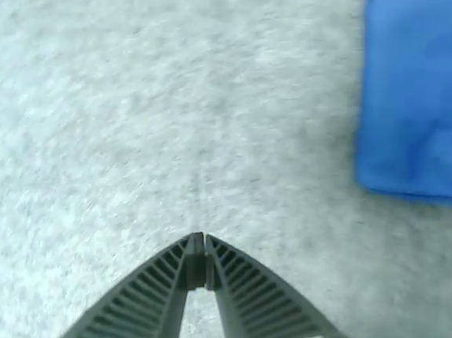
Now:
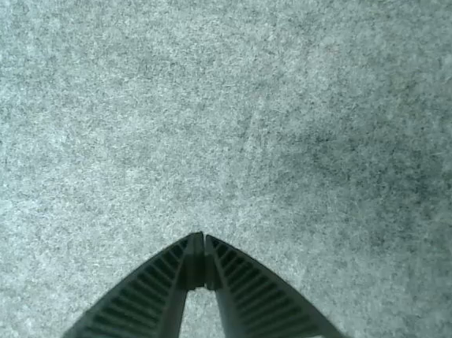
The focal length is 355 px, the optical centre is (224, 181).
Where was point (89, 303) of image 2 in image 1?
out of view
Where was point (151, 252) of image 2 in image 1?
hidden
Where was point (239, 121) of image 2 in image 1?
[192, 180]
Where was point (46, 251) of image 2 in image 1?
[71, 307]
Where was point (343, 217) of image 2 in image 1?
[280, 232]
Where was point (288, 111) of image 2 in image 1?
[224, 166]
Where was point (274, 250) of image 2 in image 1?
hidden
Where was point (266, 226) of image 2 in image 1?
hidden
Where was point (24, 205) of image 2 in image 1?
[50, 275]
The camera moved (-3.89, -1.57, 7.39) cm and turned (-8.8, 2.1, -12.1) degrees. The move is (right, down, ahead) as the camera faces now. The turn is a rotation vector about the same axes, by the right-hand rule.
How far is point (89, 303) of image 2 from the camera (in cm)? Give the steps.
Match in image 1: out of view, so can't triangulate
Estimated depth ~ 22.0 cm
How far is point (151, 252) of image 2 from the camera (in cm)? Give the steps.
Match in image 1: hidden, so can't triangulate
Estimated depth ~ 21.3 cm
